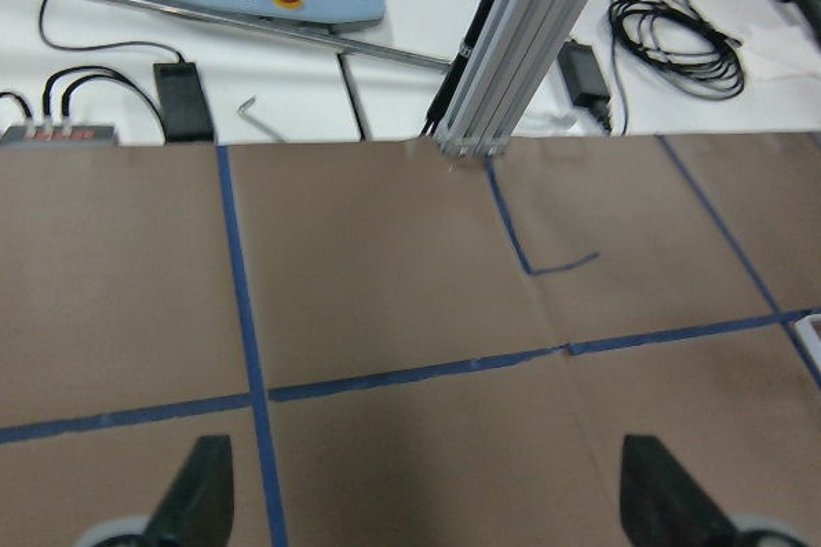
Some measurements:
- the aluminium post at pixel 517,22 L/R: Right.
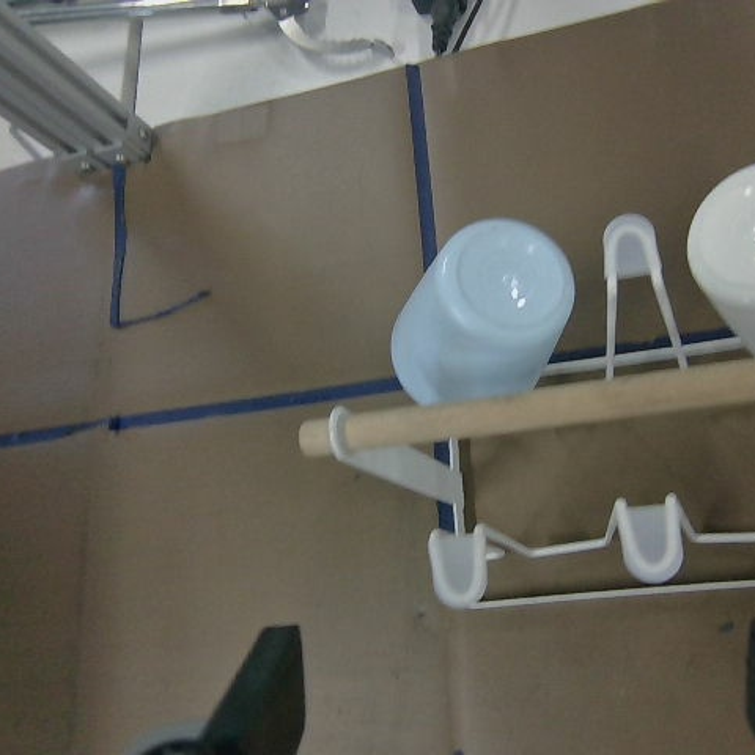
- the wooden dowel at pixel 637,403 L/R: Right.
